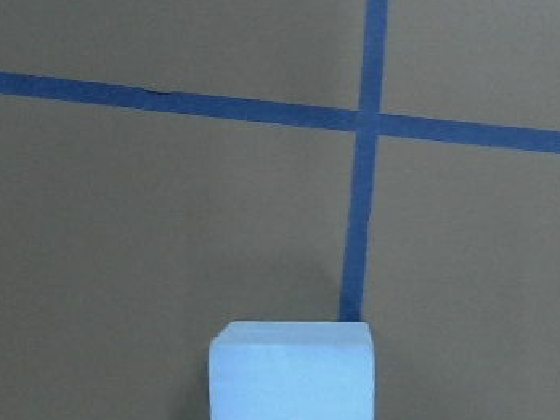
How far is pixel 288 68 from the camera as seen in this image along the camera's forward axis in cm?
32.5

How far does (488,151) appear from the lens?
0.320 m

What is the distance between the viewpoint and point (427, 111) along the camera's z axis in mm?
322

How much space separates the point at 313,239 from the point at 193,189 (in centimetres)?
5.7

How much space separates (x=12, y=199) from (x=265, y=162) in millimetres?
113

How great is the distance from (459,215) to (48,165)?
0.598 ft

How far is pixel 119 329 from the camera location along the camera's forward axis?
329 millimetres

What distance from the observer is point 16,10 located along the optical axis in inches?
13.17

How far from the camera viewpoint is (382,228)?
32.2 cm

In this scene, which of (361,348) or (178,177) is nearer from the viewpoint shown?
(361,348)

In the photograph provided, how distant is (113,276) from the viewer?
32.9cm

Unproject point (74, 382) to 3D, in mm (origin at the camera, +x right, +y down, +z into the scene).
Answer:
(-89, 74, 329)

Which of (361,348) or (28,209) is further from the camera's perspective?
(28,209)

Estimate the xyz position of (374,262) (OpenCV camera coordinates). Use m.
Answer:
(0.041, 0.023, 0.322)

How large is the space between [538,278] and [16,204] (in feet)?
0.756

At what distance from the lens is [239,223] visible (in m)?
0.326

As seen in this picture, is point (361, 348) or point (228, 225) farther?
point (228, 225)

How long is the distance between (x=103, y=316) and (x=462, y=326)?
156 mm

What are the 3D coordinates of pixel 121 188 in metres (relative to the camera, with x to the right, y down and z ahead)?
(-0.070, -0.010, 0.330)

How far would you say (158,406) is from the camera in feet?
1.071

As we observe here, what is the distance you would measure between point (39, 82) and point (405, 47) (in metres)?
0.164
